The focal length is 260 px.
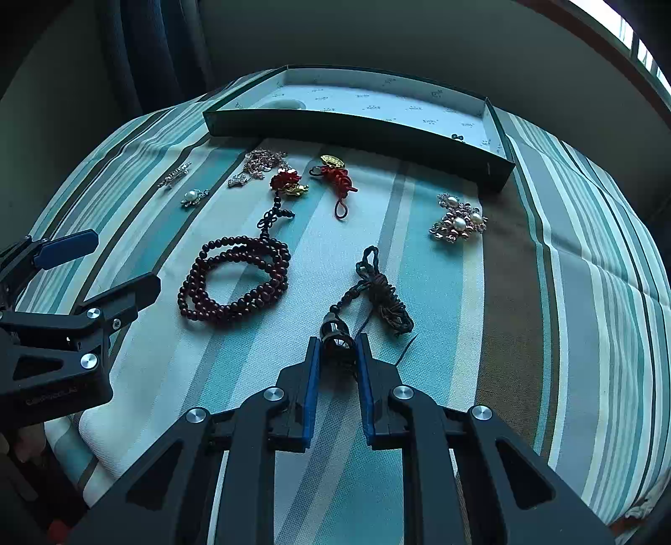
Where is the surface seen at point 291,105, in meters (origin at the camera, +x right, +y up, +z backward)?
(-0.063, 0.228, -0.272)

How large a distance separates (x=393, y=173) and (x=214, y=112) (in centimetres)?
21.0

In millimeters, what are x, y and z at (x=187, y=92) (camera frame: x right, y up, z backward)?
(-537, 666, -602)

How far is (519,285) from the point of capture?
147 millimetres

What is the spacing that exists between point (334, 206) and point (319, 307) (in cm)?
7.9

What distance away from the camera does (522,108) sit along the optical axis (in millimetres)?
498

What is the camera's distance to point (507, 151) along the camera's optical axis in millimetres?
186

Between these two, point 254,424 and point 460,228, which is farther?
point 460,228

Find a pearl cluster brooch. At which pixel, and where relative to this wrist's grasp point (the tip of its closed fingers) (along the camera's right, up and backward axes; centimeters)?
[459,219], offset (7.9, 7.7, -2.5)

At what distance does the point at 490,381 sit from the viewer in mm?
118

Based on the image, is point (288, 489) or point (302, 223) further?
point (302, 223)

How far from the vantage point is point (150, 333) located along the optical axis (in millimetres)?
130

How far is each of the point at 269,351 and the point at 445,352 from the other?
9.5cm

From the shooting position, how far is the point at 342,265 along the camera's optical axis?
0.511ft

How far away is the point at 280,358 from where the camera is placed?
12.7 centimetres

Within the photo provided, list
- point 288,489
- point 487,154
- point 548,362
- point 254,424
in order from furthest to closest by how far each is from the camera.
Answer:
point 487,154 → point 548,362 → point 288,489 → point 254,424

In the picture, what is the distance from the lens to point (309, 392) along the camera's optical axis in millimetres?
82

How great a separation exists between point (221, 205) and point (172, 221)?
0.047 metres

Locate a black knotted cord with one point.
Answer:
[383,300]
